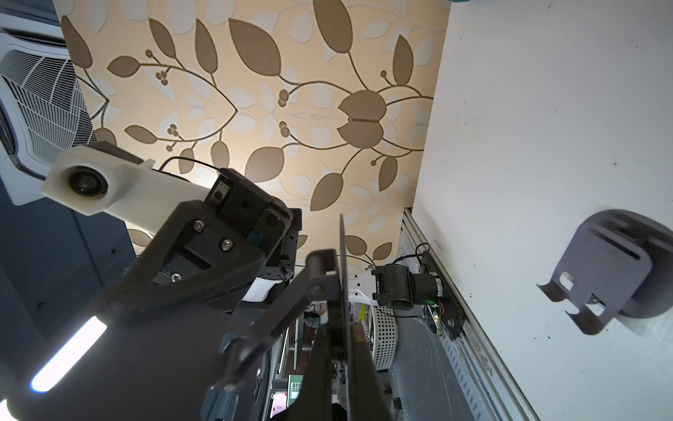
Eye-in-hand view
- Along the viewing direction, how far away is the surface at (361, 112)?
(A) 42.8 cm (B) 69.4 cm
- B
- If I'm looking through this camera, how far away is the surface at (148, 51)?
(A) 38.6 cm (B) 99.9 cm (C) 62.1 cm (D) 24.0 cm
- C
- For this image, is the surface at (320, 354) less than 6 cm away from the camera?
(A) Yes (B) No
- B
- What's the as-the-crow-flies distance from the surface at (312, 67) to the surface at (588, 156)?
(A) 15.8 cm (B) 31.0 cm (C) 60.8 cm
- C
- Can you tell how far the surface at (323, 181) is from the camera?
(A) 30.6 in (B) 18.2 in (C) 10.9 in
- A
